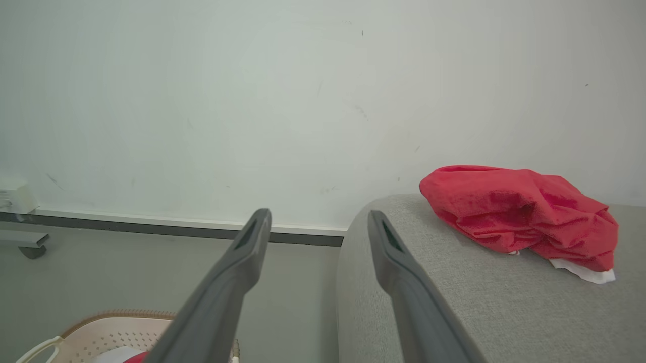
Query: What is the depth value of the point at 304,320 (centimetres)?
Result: Approximately 58.7 cm.
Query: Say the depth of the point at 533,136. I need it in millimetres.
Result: I'd estimate 608 mm.
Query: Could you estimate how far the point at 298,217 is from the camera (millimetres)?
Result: It's about 761 mm away.
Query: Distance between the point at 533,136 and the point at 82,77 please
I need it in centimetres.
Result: The distance is about 115.0 cm.
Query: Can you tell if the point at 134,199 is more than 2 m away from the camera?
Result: no
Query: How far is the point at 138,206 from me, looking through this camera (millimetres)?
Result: Roughly 754 mm from the viewpoint.
